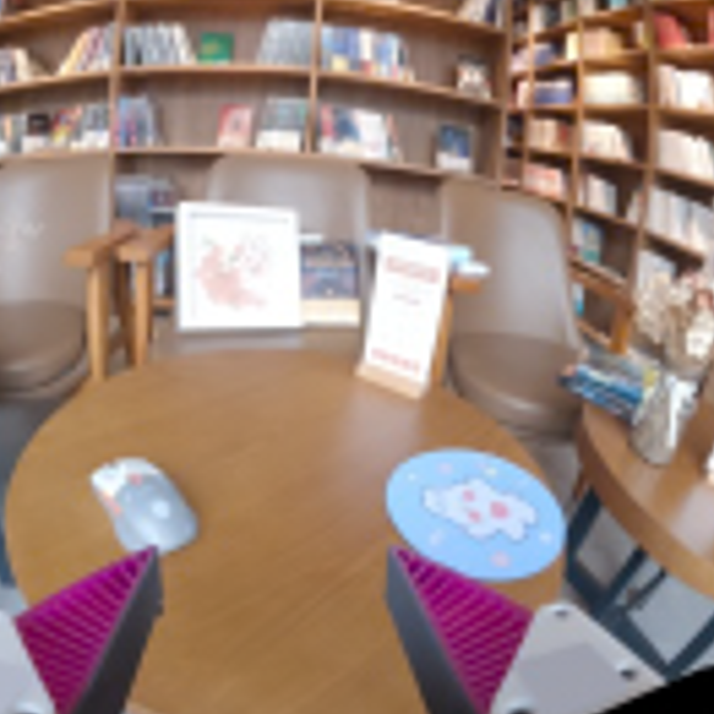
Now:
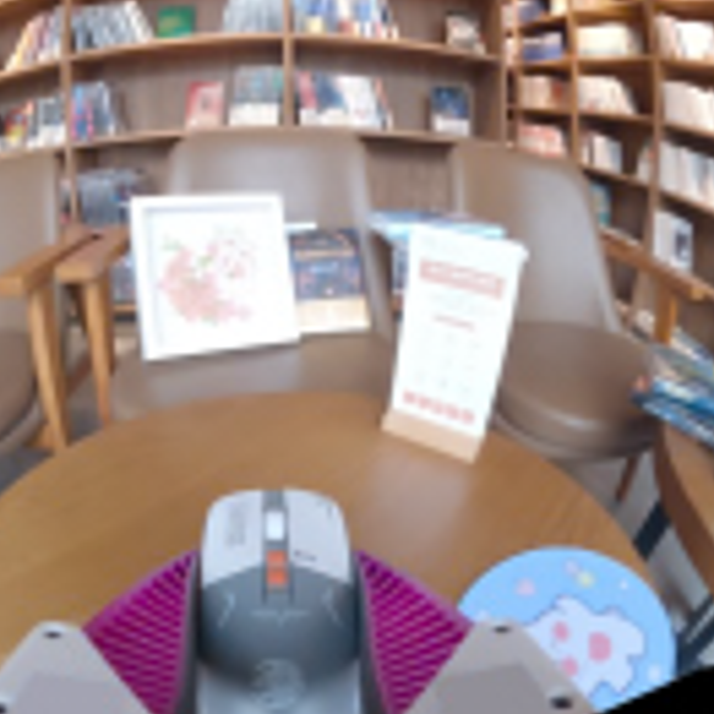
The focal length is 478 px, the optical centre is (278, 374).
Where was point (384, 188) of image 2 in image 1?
[389, 214]
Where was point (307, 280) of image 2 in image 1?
[313, 282]
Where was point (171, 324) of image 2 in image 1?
[202, 304]
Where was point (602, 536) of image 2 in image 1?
[510, 451]
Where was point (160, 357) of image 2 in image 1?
[192, 328]
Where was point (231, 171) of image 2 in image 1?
[258, 189]
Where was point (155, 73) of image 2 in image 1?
[193, 93]
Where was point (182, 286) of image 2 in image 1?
[213, 276]
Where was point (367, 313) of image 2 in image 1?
[358, 311]
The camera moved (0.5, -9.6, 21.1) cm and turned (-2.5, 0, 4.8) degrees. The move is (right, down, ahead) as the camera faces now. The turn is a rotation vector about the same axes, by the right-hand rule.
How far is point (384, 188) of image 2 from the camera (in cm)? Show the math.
In image 1: (389, 214)
Lens distortion: too large to triangulate
Depth ≈ 197.3 cm
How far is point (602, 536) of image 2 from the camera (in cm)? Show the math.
In image 1: (510, 451)
Lens distortion: too large to triangulate
Depth ≈ 33.7 cm
